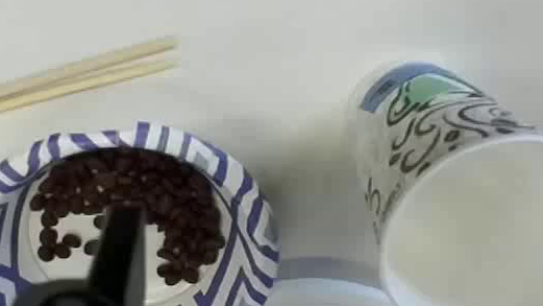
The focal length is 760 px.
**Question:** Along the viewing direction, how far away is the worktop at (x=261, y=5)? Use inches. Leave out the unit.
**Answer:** 13.8

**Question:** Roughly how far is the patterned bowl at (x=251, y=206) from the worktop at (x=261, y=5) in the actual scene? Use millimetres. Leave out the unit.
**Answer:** 92

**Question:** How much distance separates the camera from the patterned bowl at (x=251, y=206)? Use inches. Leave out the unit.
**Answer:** 13.9

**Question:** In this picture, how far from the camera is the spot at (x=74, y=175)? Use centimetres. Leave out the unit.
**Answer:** 36.5

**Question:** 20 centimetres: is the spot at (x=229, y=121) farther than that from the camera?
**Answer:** Yes

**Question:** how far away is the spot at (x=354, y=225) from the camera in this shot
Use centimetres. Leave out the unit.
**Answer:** 41.5

